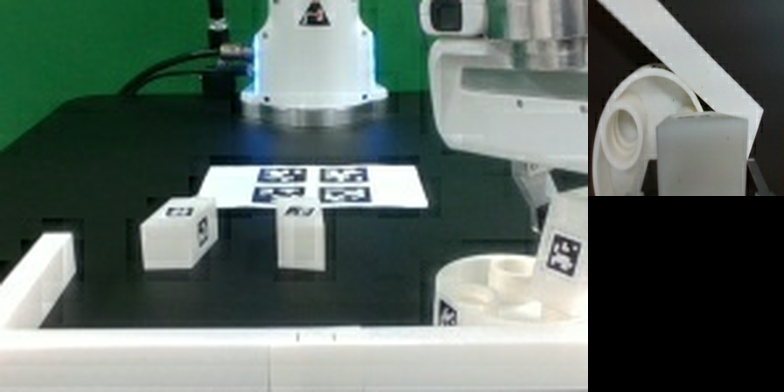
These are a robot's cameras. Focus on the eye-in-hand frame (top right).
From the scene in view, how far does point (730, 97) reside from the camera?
0.118 metres

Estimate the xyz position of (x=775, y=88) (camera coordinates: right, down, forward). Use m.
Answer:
(0.098, -0.005, 0.154)

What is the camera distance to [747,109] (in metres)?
0.121

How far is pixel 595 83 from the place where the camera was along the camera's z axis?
134 millimetres

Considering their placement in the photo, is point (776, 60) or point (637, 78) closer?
point (637, 78)

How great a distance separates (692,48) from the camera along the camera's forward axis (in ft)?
0.359

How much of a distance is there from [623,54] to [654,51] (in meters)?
0.044

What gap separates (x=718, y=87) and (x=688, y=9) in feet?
0.177

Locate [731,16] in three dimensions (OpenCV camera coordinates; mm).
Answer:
(44, -45, 139)

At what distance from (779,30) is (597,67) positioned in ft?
0.607

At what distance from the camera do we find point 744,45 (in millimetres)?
144

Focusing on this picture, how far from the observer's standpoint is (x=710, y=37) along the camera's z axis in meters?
0.140

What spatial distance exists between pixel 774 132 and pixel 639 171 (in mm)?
152

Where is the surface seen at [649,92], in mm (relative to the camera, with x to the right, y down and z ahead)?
(-36, -2, 131)

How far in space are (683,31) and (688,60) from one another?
0.52 inches

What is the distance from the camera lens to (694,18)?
0.136 meters

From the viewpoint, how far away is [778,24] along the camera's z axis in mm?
145

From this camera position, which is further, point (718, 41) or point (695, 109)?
point (718, 41)

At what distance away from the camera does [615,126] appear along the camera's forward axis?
12.5 cm

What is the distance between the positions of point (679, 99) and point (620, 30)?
0.216 feet
